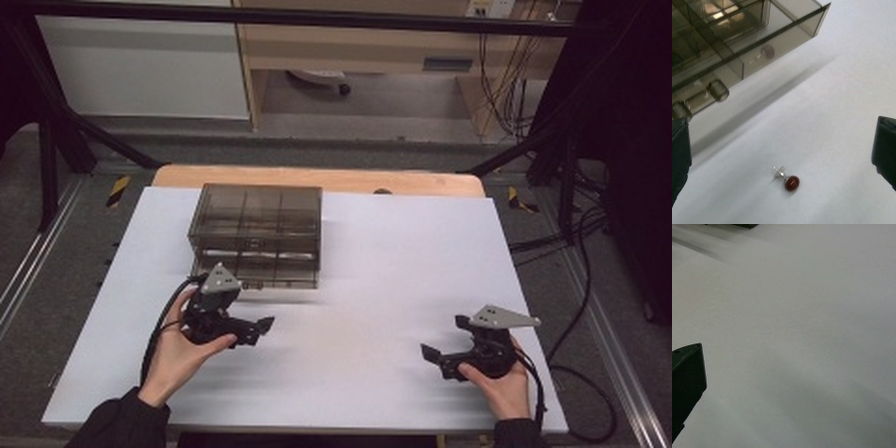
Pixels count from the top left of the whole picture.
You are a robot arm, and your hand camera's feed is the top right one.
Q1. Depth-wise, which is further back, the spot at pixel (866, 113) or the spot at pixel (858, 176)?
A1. spot at pixel (866, 113)

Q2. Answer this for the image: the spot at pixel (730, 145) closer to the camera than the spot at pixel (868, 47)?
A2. Yes

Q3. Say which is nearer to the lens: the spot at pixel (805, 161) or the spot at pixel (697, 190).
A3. spot at pixel (697, 190)

